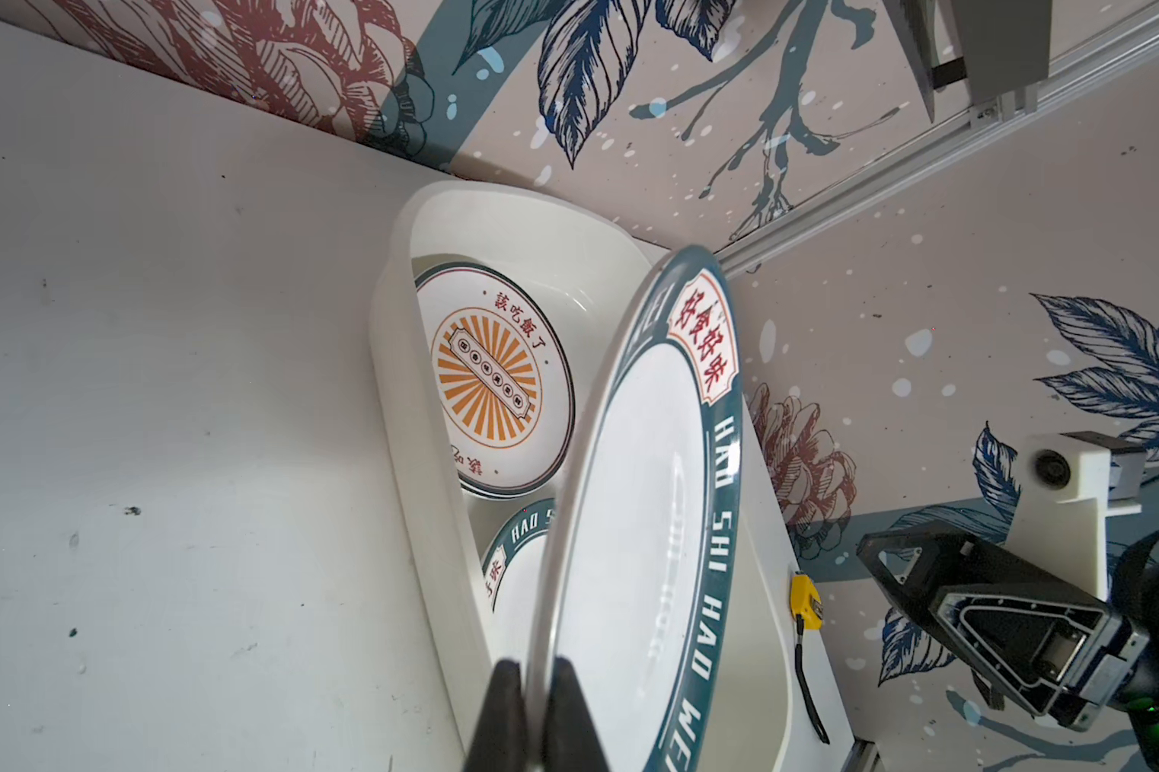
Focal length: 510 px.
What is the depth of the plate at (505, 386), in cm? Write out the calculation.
Physical size ≈ 18.2 cm
Edges: (480, 265), (526, 493)
Size in the image = √((526 − 480)² + (493 − 265)²) = 233 px
Depth = focal length × physical size ÷ size in the image = 510 × 18.2 ÷ 233 = 39.8 cm
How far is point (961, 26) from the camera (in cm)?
26.9
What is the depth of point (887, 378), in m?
0.734
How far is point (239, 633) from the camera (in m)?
0.264
